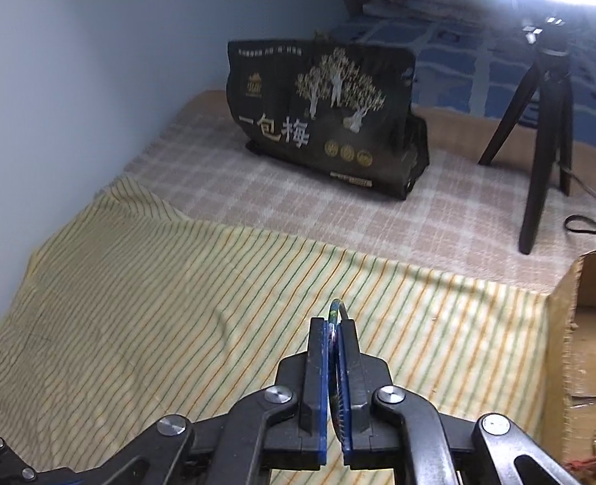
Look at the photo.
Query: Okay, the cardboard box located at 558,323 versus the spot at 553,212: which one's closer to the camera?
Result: the cardboard box located at 558,323
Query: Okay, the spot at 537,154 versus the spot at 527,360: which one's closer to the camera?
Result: the spot at 527,360
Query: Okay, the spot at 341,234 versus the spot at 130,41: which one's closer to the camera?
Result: the spot at 341,234
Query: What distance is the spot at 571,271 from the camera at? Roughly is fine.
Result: 18 centimeters
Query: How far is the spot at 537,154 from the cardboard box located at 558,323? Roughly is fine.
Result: 14 centimeters
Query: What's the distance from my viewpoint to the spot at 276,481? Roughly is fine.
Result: 19 centimeters
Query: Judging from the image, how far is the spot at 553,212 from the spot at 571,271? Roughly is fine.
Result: 14 centimeters
